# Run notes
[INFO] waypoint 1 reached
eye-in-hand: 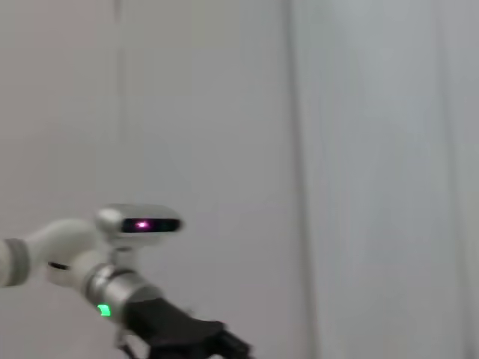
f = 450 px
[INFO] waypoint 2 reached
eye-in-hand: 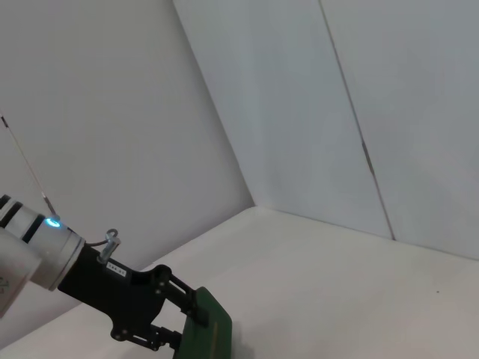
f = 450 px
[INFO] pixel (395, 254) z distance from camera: 62.9 cm.
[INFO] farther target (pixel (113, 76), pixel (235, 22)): Pixel (113, 76).
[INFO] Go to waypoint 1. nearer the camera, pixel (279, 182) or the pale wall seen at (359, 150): The pale wall seen at (359, 150).
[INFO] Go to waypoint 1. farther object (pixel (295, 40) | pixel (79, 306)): Pixel (295, 40).
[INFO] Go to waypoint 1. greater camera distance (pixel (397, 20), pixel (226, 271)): Pixel (226, 271).
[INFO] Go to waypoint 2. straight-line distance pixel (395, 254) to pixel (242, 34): 40.7 cm.
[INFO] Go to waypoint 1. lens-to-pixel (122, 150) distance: 84.4 cm.
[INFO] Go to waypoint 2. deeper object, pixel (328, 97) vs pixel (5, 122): Pixel (5, 122).
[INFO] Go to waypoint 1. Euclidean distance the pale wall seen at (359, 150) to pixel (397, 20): 20.8 cm.
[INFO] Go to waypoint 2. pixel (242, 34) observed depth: 72.5 cm.
